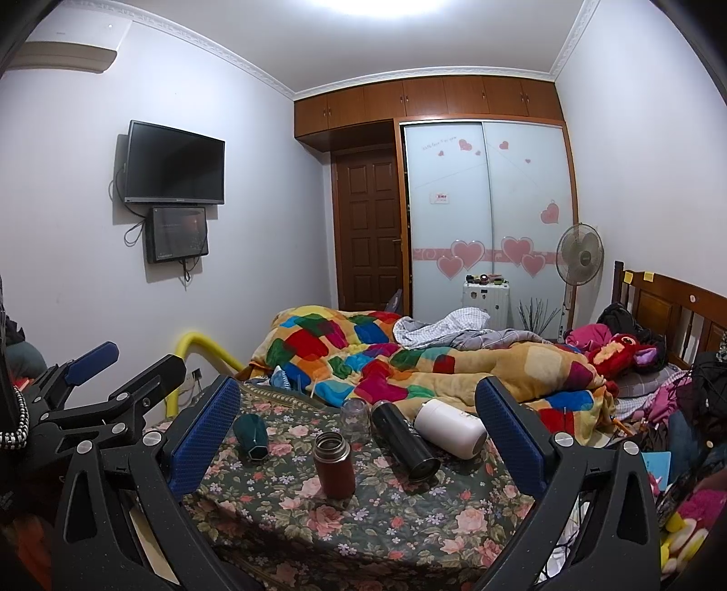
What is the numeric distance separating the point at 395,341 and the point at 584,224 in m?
1.529

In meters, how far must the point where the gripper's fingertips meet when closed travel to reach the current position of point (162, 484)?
0.096

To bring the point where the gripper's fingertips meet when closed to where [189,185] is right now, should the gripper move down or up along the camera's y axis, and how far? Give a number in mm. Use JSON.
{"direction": "up", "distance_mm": 694}

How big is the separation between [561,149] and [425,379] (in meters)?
2.313

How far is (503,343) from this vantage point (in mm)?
918

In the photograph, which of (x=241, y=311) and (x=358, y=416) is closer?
(x=358, y=416)

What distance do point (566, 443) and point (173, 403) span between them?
1.640 m

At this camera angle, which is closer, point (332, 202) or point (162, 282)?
point (162, 282)

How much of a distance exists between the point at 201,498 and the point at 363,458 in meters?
0.336

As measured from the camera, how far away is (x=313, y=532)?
0.324 meters

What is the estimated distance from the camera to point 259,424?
0.530 meters

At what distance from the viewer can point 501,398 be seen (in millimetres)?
103

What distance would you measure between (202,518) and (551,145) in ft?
9.686

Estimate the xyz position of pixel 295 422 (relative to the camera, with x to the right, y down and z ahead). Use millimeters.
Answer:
(-143, 292, 621)

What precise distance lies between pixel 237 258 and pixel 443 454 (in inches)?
71.75

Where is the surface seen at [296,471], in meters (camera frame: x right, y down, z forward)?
(-0.111, 0.329, 0.463)

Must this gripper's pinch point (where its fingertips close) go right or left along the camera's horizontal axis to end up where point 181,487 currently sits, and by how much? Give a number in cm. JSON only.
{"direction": "left", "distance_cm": 6.0}

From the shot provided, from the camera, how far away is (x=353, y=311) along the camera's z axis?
3.355 m

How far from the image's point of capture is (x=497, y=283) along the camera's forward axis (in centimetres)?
189.1

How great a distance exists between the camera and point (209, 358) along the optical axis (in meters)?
1.601

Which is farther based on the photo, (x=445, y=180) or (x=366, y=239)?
(x=366, y=239)

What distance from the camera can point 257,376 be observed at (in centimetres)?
106.7

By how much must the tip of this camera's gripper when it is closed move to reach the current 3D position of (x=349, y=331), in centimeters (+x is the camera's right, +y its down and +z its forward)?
(-2.4, 10.3, 115.8)

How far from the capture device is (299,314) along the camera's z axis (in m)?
1.314

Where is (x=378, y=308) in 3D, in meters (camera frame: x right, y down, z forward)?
(0.276, 0.094, 3.223)

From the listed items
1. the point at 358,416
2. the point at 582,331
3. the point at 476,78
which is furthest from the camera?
the point at 476,78

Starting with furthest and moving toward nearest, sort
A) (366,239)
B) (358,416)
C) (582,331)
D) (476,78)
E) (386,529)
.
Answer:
1. (366,239)
2. (476,78)
3. (582,331)
4. (358,416)
5. (386,529)
